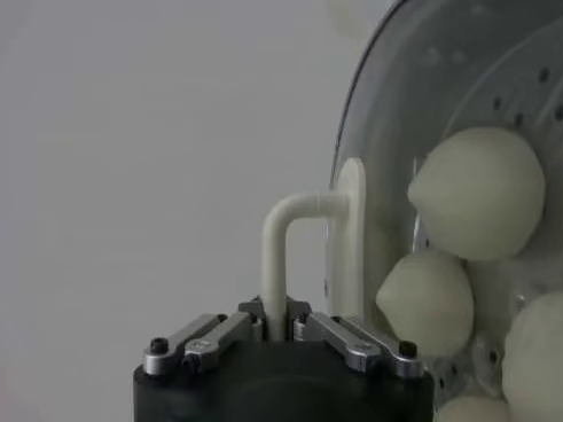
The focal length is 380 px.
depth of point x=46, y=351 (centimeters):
49.7
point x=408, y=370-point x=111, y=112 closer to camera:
point x=408, y=370
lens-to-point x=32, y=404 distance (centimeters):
49.2
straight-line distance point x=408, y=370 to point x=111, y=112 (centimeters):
50.3
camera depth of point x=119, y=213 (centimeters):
51.5
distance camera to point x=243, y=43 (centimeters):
53.0
